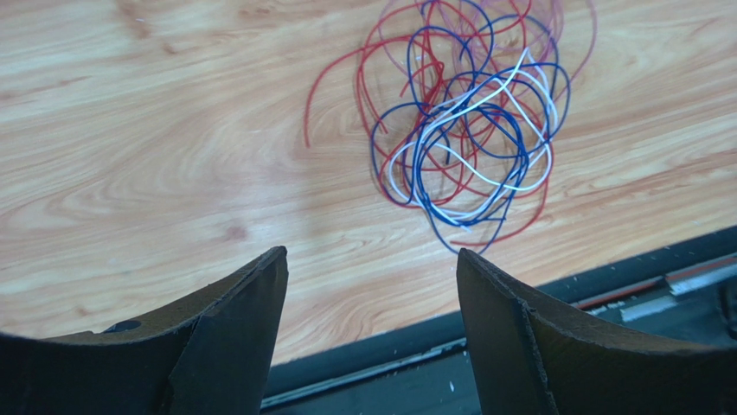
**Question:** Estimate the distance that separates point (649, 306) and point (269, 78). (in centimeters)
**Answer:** 39.2 cm

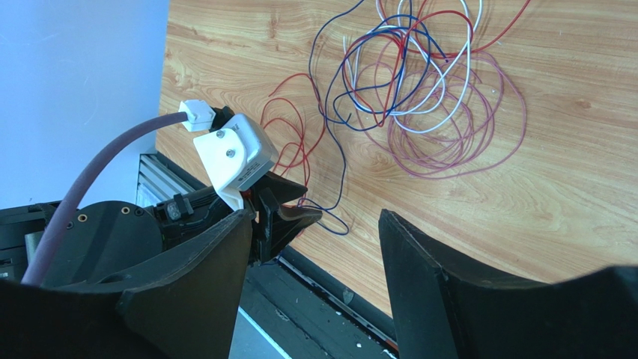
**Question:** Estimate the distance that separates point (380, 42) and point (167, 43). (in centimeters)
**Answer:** 49.3 cm

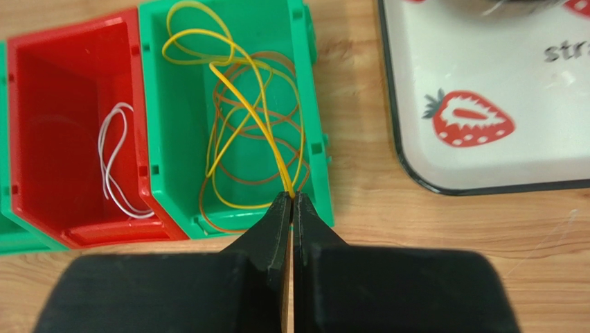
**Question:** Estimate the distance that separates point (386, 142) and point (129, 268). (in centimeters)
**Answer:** 24.4 cm

